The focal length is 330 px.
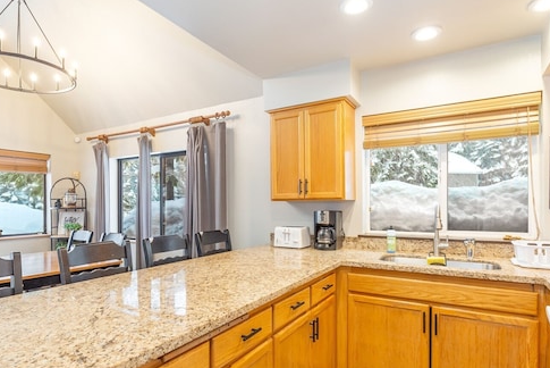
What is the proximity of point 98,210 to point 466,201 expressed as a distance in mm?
4526

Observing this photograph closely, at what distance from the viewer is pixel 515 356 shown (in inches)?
73.0

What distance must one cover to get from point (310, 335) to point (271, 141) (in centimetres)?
170

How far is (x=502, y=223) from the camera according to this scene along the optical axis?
253cm

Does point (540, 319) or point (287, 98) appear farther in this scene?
point (287, 98)

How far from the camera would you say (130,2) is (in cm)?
302

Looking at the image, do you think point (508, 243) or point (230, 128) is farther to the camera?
point (230, 128)

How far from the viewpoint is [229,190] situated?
358 centimetres

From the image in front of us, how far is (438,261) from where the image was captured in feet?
7.41

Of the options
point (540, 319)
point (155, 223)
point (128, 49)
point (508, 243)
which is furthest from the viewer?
point (155, 223)

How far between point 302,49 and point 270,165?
3.24 ft

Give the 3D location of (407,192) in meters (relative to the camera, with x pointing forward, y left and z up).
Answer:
(2.84, -1.09, -0.08)

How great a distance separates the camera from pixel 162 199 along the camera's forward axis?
4211 millimetres

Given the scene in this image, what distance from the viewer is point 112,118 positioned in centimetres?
456

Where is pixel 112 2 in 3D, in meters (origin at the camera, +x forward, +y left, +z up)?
(3.10, 1.56, 1.72)

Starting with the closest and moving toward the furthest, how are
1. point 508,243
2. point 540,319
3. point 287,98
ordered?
point 540,319 < point 508,243 < point 287,98

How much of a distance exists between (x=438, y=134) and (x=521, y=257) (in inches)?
40.4

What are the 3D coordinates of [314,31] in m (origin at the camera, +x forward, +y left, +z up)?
(2.26, -0.25, 1.00)

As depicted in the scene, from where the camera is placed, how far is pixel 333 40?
94.1 inches

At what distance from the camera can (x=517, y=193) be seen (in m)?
2.51

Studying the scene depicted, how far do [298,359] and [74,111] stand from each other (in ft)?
15.8

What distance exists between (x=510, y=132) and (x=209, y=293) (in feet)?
7.75

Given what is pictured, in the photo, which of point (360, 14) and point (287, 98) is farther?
point (287, 98)
